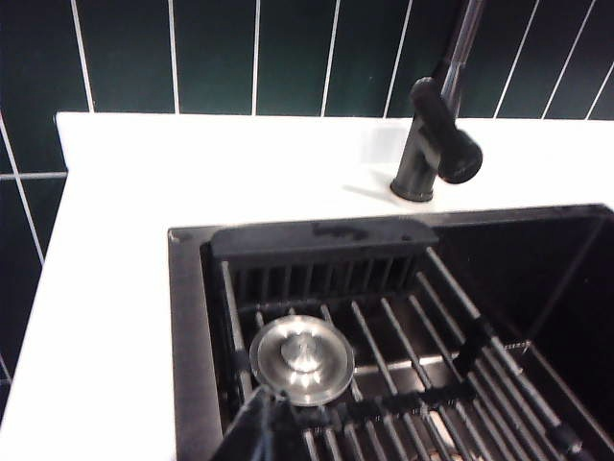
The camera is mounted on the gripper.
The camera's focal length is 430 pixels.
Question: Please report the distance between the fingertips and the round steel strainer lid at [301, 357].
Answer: It measures 26.0 cm.

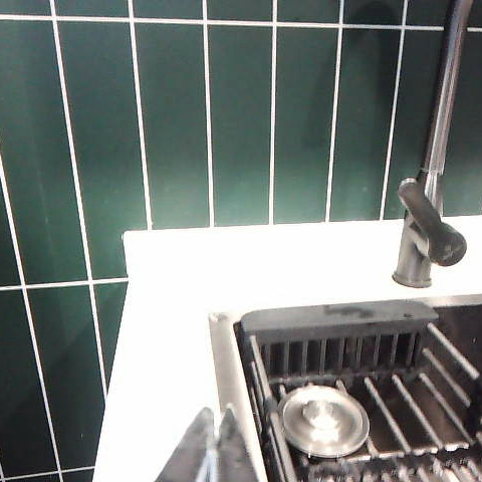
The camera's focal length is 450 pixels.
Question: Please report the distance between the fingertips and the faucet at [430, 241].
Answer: It measures 43.0 cm.

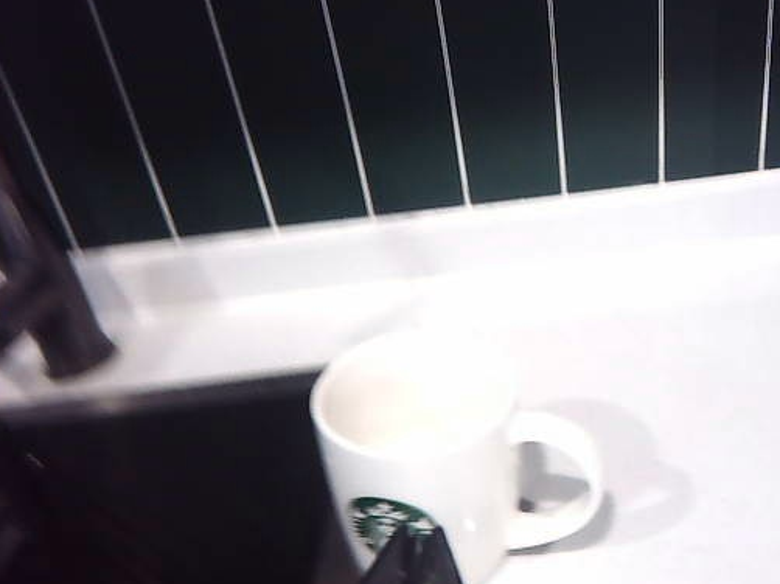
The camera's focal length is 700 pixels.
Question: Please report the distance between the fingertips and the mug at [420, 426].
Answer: It measures 26.0 cm.

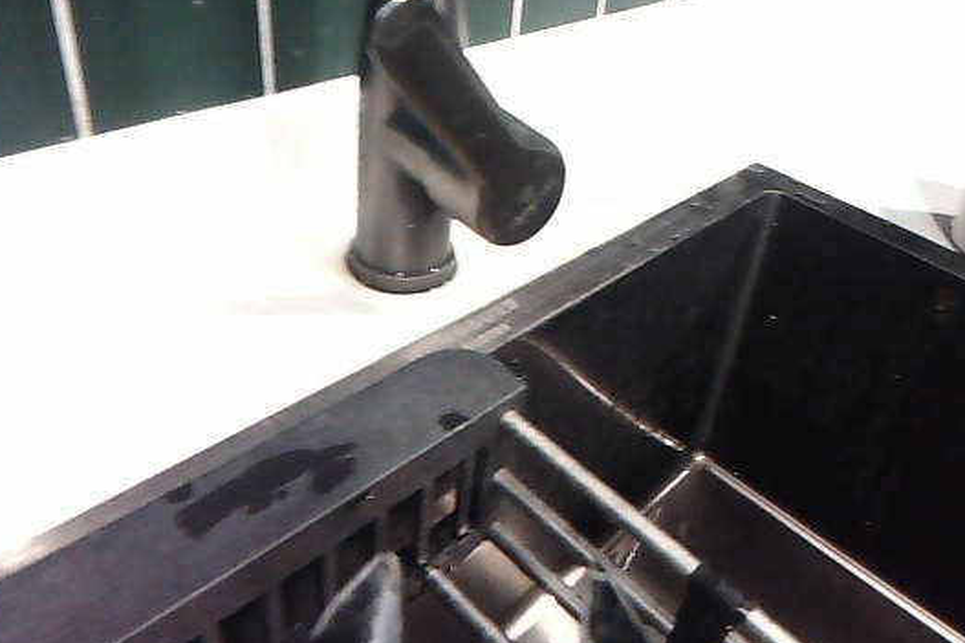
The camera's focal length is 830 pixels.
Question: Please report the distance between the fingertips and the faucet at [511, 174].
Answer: It measures 19.6 cm.

